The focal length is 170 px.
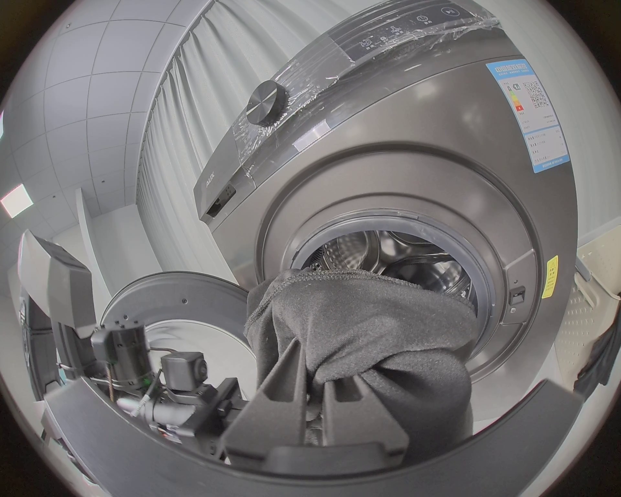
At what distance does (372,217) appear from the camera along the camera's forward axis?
17.7cm

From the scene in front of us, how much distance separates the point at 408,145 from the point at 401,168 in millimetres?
23

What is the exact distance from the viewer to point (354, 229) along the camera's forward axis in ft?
0.63

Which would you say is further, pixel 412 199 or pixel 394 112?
pixel 412 199

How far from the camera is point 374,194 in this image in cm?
17.3

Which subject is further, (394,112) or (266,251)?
(266,251)

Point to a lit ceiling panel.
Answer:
(16, 199)

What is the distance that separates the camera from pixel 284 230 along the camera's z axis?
255mm

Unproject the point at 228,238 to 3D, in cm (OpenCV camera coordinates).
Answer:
(-17.1, -2.0, 32.7)

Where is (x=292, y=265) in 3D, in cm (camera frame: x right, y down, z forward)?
(-3.0, 2.7, 26.6)

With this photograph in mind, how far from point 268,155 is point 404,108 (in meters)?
0.16

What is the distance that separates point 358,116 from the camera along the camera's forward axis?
13.5 cm

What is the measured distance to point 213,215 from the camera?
0.33 meters

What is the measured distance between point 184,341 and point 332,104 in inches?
16.53

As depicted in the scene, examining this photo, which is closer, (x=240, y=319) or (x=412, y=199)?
(x=412, y=199)

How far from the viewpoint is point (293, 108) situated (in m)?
0.15

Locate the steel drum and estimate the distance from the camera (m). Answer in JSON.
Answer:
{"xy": [400, 255], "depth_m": 0.446}

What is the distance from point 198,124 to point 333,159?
1380 millimetres

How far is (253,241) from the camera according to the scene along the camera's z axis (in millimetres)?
288
